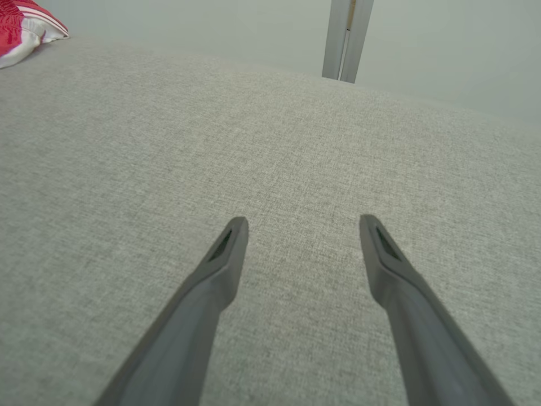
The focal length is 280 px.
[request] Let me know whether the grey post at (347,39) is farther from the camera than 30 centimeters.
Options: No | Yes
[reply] Yes
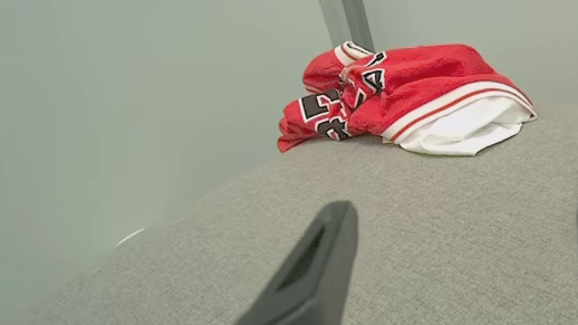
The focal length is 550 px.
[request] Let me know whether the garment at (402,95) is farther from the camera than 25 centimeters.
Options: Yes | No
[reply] Yes
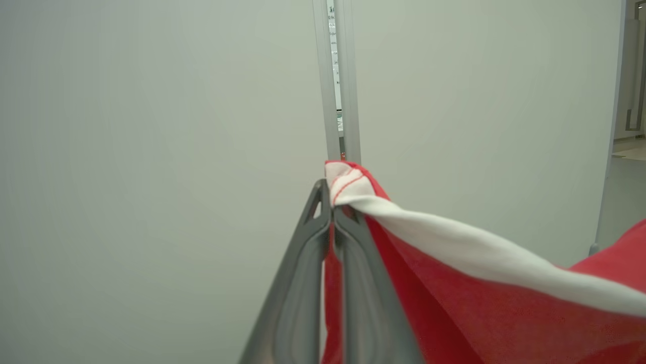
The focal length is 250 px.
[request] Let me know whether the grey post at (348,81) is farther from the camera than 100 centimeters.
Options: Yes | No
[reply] No
